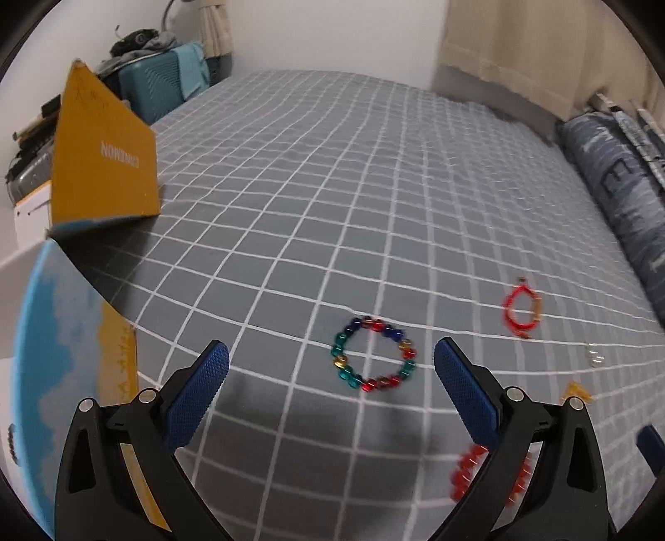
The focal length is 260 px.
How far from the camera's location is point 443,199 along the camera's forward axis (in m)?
0.351

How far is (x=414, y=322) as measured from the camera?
210mm

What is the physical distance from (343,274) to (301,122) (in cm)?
45.5

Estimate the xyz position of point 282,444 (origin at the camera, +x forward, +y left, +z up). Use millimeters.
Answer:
(139, 32, -112)

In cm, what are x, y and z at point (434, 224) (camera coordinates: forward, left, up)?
(30.5, -13.2, 6.3)

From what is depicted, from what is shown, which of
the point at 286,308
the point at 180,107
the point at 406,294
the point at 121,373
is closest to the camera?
the point at 121,373

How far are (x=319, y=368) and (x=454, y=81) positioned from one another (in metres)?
1.045

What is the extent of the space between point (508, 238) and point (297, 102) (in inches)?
24.74

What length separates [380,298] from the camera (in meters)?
0.223

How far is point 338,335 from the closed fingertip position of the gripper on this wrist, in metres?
0.064

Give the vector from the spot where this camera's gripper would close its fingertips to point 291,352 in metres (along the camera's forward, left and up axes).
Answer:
(0.053, 0.029, -0.024)

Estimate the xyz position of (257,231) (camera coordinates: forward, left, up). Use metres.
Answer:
(0.269, 0.080, 0.046)

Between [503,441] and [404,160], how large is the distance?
1.524 feet

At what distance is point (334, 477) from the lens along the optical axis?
0.126 metres

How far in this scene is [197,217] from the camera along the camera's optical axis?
28.1cm

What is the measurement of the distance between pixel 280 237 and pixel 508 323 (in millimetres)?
255

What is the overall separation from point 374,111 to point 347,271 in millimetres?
575

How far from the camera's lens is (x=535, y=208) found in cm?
39.4

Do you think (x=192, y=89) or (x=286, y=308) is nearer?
(x=286, y=308)

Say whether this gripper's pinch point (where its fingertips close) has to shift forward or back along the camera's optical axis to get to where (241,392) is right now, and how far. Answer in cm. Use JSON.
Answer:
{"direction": "forward", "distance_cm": 2.8}

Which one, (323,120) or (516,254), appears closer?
(516,254)

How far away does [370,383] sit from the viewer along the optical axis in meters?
0.170

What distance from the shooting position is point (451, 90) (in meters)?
0.704

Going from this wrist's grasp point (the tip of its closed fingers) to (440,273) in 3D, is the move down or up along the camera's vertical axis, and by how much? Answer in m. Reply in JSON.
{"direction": "up", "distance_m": 0.035}

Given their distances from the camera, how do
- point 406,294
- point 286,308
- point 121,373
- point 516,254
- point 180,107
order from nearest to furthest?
1. point 121,373
2. point 286,308
3. point 406,294
4. point 516,254
5. point 180,107

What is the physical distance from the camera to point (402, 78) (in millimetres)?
727

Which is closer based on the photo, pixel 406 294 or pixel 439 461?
pixel 439 461
